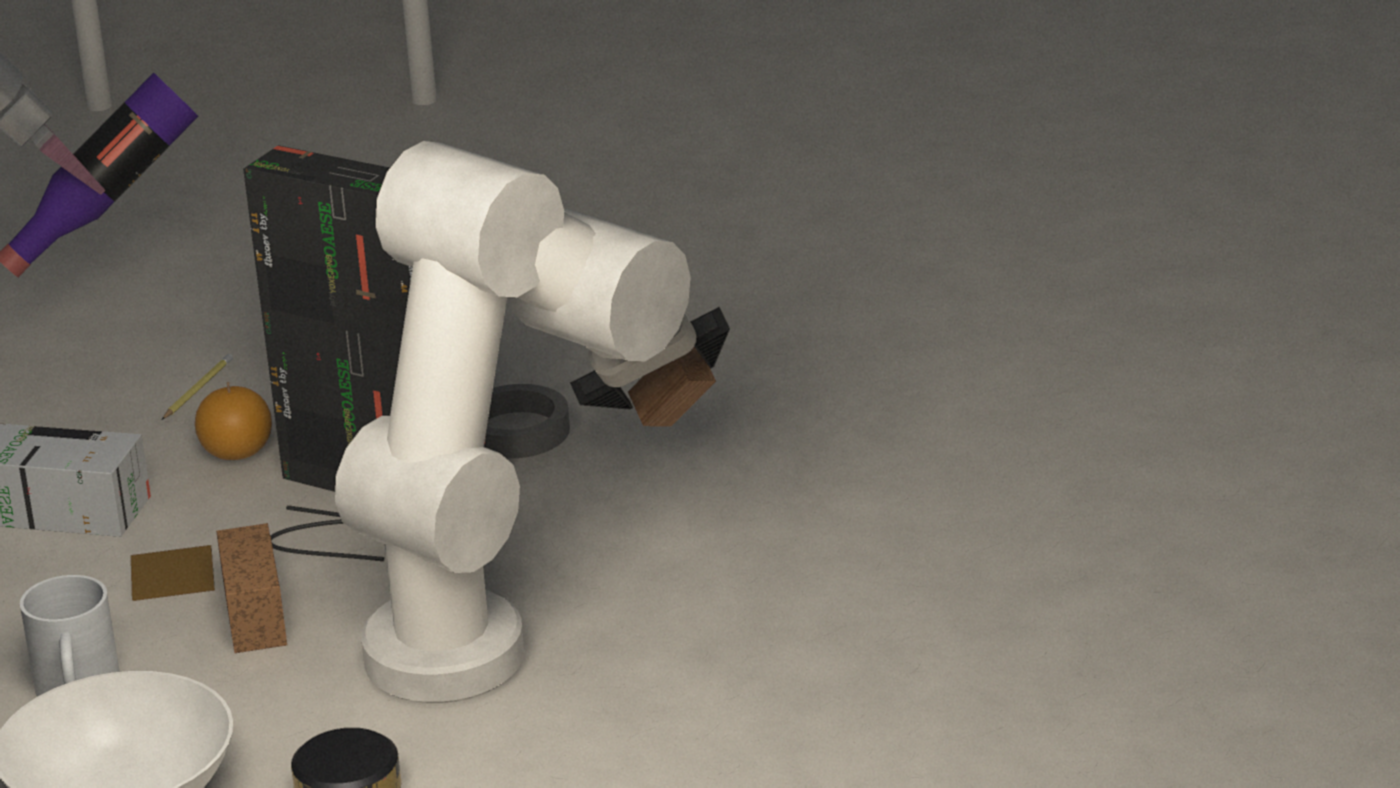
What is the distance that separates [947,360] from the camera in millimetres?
3257

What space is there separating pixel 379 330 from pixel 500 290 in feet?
1.073

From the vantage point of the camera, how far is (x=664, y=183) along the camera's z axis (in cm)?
364.0

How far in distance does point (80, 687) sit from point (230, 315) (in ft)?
2.480

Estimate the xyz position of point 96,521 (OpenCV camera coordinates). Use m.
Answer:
(-0.544, 0.115, 3.041)

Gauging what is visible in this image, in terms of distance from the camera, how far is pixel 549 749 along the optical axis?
2716mm

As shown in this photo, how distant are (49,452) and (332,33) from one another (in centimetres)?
112.9

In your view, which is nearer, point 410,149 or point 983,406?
point 410,149

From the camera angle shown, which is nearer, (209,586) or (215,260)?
(209,586)

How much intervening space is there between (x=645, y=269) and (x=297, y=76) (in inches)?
52.26

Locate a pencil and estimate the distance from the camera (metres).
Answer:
(198, 385), 3.277 metres

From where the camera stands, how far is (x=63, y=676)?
2.748 meters

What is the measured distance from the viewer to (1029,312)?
3336mm

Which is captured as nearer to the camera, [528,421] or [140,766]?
[140,766]

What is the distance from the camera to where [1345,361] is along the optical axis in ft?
10.548

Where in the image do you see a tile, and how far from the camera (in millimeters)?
[172, 573], 2975 millimeters

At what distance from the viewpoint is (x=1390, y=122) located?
3683 millimetres

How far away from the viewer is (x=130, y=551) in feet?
9.910

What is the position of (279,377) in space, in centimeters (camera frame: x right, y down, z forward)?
(-38.2, -1.5, 306.2)
